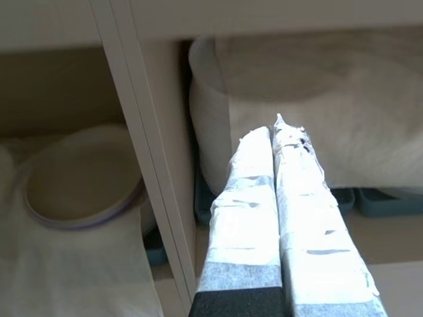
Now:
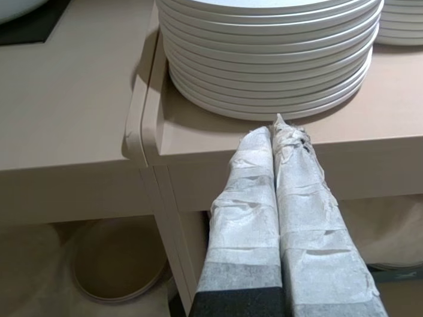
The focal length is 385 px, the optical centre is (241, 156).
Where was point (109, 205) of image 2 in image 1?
[28, 10]
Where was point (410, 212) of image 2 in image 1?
out of view
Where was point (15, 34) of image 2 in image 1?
out of view
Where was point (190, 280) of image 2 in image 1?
[163, 175]
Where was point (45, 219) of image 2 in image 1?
out of view
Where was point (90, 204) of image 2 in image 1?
out of view
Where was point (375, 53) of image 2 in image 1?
out of view
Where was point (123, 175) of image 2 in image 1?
out of view
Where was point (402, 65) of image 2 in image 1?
out of view
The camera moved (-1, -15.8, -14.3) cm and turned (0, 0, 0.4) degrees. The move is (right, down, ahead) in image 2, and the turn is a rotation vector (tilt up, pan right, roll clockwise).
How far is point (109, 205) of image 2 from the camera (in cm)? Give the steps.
Same point in image 1: (28, 10)
Lens distortion: small
Corrected for the turn = (28, 10) rotated by (0, 0, -0.4) degrees = (27, 11)
Parallax in y = 11 − 205 = -194 px
Pixels from centre = 11 − 156 = -145 px
Depth = (focal length × move down − pixels from centre × move ahead) / parallax = (385 × (-15.8) − (-145) × (-14.3)) / (-194) = (-6083 − 2073.5) / (-194) = -8156.5 / (-194) = 42.0 cm
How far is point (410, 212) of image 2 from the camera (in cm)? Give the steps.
Same point in image 1: out of view, so can't triangulate
Depth ≈ 62.8 cm
